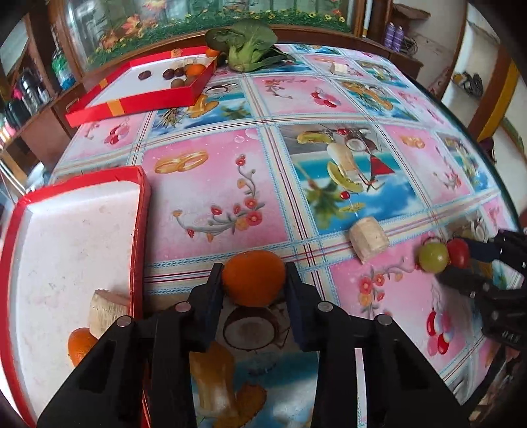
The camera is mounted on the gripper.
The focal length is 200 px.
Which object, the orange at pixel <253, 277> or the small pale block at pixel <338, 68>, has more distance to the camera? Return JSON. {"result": "small pale block"}
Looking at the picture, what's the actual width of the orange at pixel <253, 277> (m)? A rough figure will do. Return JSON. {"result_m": 0.03}
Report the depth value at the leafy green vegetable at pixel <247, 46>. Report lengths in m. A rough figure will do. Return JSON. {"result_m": 0.25}
